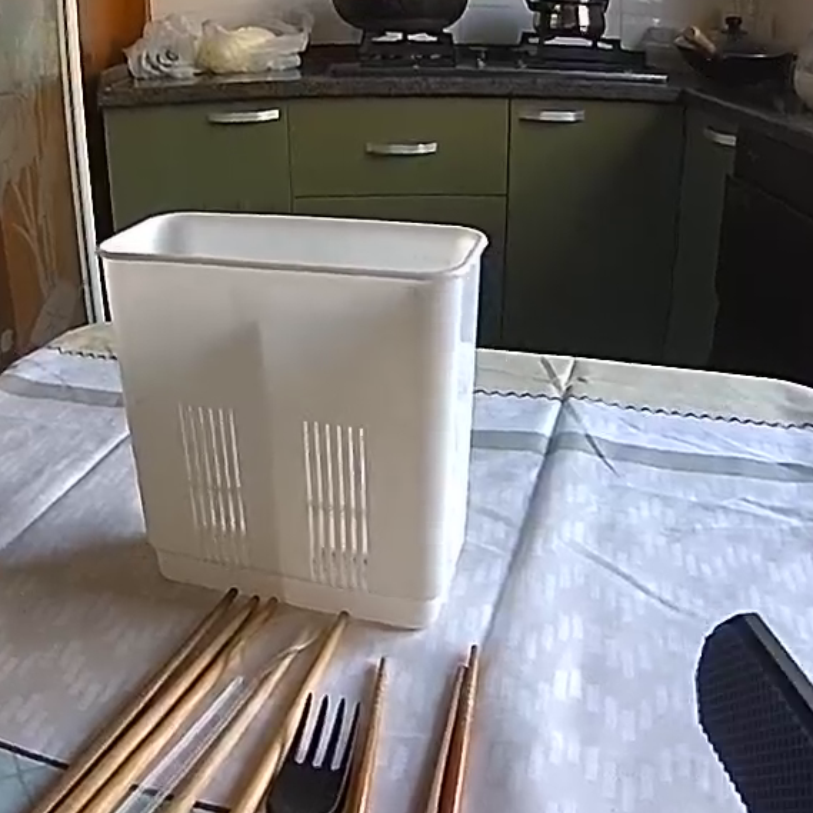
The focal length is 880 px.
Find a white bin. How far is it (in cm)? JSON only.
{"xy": [299, 359], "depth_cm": 31.9}
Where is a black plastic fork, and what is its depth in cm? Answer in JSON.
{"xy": [306, 792], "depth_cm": 28.2}
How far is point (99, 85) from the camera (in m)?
1.803
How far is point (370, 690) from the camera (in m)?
0.331
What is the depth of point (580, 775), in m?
0.283
